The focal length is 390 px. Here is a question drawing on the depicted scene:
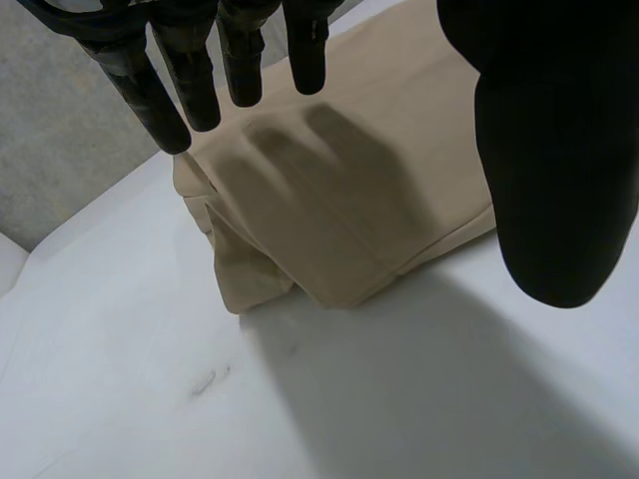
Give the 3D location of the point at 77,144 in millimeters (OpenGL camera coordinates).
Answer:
(-390, 158, -623)

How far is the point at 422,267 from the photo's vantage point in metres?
0.18

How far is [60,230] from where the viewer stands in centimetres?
63.9

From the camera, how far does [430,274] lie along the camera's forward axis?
176 millimetres

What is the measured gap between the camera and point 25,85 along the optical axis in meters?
0.56

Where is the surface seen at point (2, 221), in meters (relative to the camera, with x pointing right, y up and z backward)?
(-0.513, 0.035, -0.627)

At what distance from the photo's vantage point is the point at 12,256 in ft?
1.97

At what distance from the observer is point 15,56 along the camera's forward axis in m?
0.55

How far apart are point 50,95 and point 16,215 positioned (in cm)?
20.4

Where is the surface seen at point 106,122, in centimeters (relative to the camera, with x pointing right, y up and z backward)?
(-34.5, 19.4, -62.6)

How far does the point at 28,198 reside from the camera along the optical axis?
628 millimetres

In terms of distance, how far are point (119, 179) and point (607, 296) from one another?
70.7 cm

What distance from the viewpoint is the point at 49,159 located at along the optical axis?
0.62 metres

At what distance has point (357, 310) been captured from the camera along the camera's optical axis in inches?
7.25
